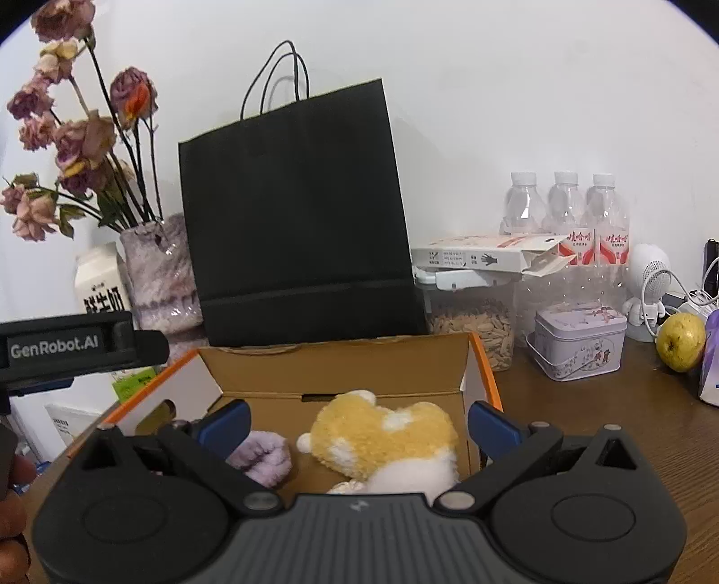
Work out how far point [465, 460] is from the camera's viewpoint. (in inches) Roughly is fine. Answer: It's 10 inches away.
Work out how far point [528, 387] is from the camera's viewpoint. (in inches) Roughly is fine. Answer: It's 13 inches away.
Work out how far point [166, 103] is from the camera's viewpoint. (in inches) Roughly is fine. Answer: It's 15 inches away.
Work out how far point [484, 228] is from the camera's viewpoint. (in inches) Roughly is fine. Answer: It's 16 inches away.
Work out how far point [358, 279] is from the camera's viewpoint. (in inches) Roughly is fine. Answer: It's 13 inches away.
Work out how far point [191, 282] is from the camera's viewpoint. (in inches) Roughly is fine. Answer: It's 15 inches away.
